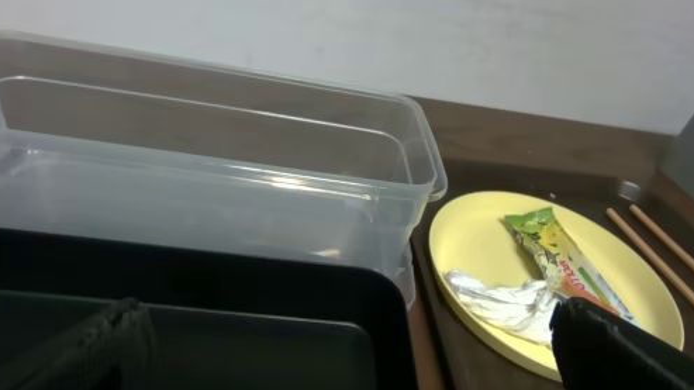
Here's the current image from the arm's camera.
Q: How big is the gap between the gripper tips and the plate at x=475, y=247? In cm, please. Roughly is fine.
A: 29 centimetres
Q: What lateral offset do the fingertips have to make up to be aligned with the black tray at x=283, y=335? In cm, please. Roughly is fine.
A: Left: 4 centimetres
Q: End effector frame, image vertical: up or down toward the brown serving tray at x=493, y=386?
A: Down
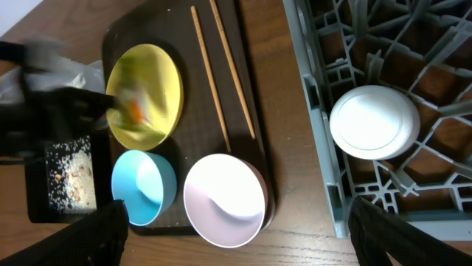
Q: How big is the gap between the gripper tips and the wooden chopstick at x=243, y=103? In cm, please. Roughly is fine.
A: 25 centimetres
